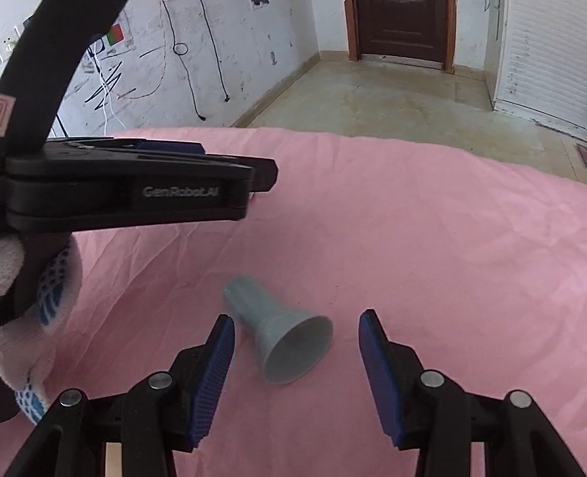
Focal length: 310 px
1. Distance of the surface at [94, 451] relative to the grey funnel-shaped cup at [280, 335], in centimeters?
About 7.1 cm.
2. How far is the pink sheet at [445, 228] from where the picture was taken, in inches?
Roughly 6.2 in.
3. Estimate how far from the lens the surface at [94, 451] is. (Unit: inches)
It's roughly 2.1 in from the lens.
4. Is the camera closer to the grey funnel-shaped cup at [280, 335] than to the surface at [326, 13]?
Yep.
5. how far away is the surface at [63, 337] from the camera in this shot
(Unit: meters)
That's 0.143 m.
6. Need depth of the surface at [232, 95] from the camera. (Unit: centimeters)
Depth: 157.8 cm.
